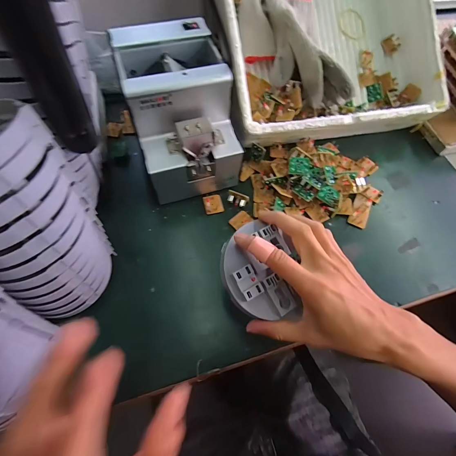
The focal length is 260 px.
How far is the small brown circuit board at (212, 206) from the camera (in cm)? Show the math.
Endpoints: (211, 195), (215, 214)
Physical size ~ 2.9 cm
Apparent size = sqrt((215 - 211)**2 + (214 - 195)**2) = 19 px
Distance = focal length * physical size / apparent size = 260 * 2.9 / 19 = 39.7 cm
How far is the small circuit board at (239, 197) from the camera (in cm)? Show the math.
Endpoints: (228, 193), (249, 201)
Physical size ~ 3.3 cm
Apparent size = sqrt((249 - 228)**2 + (201 - 193)**2) = 22 px
Distance = focal length * physical size / apparent size = 260 * 3.3 / 22 = 39.0 cm
